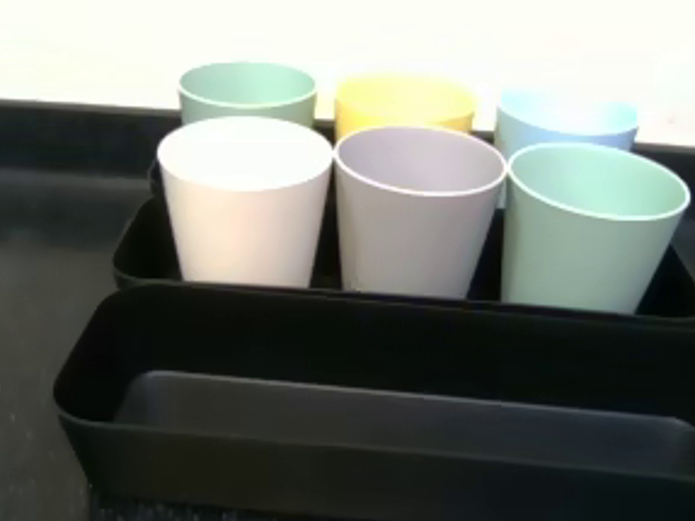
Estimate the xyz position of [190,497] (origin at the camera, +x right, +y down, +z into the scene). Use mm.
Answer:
(-56, 84, 272)

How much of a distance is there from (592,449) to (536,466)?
78mm

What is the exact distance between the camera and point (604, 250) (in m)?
0.32

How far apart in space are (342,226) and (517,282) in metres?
0.08

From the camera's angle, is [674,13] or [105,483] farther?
[674,13]

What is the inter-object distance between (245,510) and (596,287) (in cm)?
17.0

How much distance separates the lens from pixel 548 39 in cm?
46.2

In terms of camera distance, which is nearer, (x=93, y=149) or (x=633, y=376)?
(x=633, y=376)

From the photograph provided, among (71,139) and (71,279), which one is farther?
(71,139)

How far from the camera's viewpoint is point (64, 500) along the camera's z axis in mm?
280

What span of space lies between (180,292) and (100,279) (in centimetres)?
10.7

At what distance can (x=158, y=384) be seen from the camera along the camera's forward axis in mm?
336

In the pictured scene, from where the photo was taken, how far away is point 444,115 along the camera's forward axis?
1.410ft

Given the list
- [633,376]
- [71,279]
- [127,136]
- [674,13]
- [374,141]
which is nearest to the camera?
[633,376]

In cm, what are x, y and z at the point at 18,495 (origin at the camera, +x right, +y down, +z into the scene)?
(-12.1, 8.6, 28.0)

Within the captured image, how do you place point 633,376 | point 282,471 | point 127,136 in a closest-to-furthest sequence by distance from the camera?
1. point 282,471
2. point 633,376
3. point 127,136

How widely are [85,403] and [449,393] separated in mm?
150

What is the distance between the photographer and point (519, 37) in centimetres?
46.3

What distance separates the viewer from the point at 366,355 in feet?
1.09

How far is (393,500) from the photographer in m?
0.27

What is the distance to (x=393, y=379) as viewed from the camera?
1.105ft

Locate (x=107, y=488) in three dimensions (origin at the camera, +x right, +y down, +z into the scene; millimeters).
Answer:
(-86, 81, 274)

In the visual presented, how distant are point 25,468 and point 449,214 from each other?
0.20 metres
